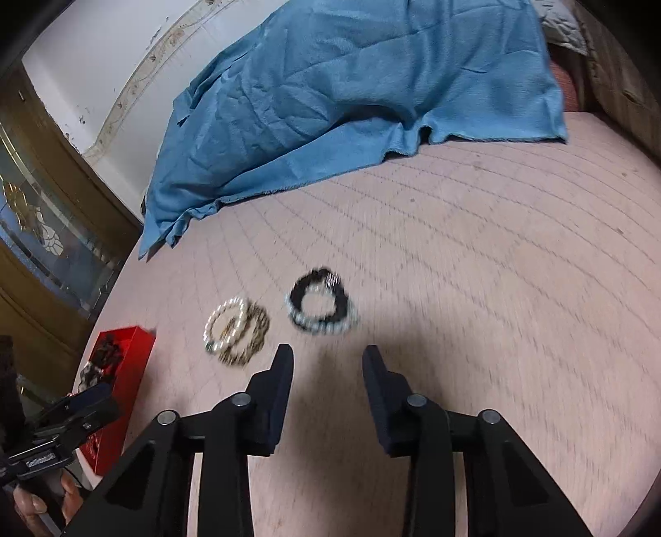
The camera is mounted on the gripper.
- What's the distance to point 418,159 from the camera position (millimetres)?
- 274 millimetres
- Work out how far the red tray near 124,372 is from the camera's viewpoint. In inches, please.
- 10 inches
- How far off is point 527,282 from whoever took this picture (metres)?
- 0.13 metres
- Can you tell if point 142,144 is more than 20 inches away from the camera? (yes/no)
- Yes
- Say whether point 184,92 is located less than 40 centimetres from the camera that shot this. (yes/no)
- No
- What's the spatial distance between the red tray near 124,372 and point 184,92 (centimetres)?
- 84 centimetres
